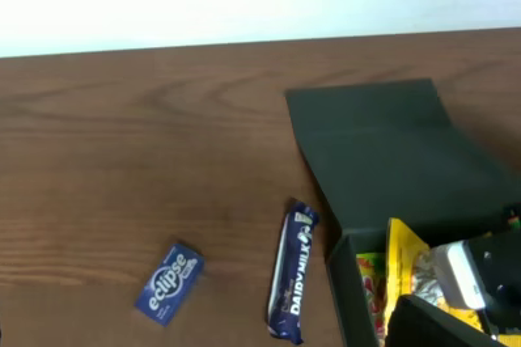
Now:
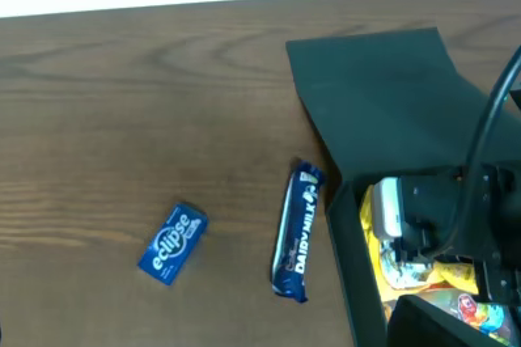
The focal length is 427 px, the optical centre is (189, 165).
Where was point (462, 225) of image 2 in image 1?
moved
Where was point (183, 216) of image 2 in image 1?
[180, 256]
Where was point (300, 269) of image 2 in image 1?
[295, 310]
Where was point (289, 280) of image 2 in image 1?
[285, 322]
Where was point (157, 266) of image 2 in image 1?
[153, 306]
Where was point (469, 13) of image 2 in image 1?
[455, 59]
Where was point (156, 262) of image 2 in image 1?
[152, 302]
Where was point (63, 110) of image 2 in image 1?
[63, 149]
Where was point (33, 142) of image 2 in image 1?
[33, 180]
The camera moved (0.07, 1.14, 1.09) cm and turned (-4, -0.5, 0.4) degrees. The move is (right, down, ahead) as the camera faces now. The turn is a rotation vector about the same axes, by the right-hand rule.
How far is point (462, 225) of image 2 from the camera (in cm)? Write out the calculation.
In image 1: it moved, so can't triangulate
Estimated depth ~ 27.3 cm
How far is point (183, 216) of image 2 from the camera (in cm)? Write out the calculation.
In image 1: (180, 256)
Lens distortion: small
With the camera's turn undone = (180, 256) rotated by (4, 0.5, -0.4) degrees = (184, 225)
Disparity in y = 225 - 216 = 9 px, too small to triangulate
Estimated depth ~ 43.9 cm
